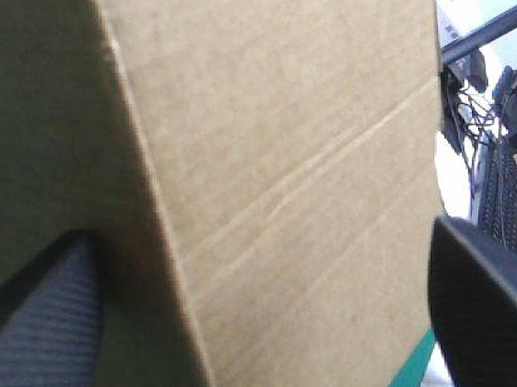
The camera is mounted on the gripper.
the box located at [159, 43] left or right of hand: left
